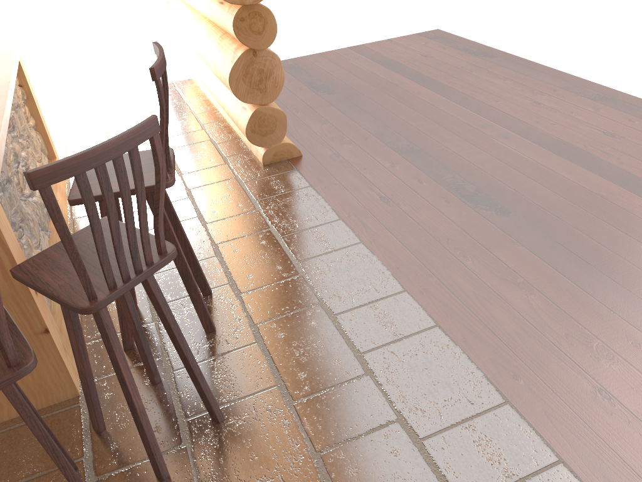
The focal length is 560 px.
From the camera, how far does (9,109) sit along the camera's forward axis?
2.03 meters

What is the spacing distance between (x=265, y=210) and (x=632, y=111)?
317 cm

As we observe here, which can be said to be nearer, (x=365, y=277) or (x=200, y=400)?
(x=200, y=400)

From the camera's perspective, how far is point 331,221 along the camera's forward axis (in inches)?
139

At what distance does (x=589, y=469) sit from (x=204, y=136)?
154 inches

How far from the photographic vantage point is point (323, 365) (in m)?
2.52

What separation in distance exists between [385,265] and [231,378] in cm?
109

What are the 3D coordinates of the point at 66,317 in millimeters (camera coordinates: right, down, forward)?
(-894, 268, 1955)

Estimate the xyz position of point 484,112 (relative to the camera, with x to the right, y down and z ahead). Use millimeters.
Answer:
(1411, -1108, 4805)

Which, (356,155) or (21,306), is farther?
(356,155)

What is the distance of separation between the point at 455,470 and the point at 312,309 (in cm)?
109

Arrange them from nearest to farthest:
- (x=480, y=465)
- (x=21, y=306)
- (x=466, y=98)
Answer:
(x=480, y=465), (x=21, y=306), (x=466, y=98)

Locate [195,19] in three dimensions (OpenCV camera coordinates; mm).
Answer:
(-1115, -1966, 4933)

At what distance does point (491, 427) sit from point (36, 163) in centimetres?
302

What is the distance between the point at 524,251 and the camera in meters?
3.11

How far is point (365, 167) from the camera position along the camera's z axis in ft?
13.6

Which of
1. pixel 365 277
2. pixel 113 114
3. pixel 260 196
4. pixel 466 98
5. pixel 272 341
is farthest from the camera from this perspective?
pixel 113 114

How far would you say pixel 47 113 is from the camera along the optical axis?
18.9ft

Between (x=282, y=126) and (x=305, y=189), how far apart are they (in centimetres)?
61

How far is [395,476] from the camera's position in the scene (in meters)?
2.04

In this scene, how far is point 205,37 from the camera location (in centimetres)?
450

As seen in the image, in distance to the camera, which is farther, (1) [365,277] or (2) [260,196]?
(2) [260,196]

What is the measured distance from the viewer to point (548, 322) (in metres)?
2.63
